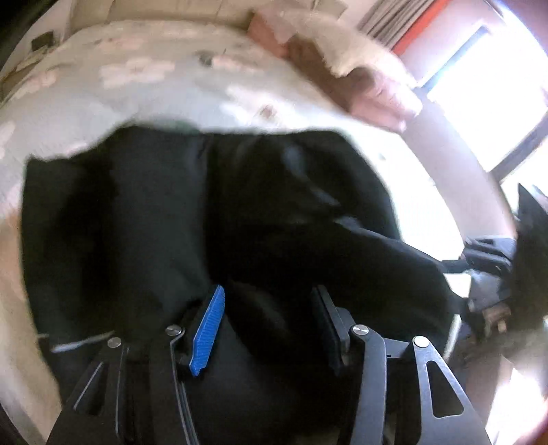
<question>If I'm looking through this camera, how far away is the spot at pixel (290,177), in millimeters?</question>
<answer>About 149 millimeters</answer>
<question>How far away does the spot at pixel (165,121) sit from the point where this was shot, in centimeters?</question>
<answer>About 26.7 centimeters</answer>
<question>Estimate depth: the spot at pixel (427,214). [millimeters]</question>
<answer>About 581 millimeters</answer>
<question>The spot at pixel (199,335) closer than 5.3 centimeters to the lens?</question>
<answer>No</answer>
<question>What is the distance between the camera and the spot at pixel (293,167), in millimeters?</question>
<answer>About 153 millimeters</answer>
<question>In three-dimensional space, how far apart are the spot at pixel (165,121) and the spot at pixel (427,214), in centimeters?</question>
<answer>About 77.6 centimeters</answer>
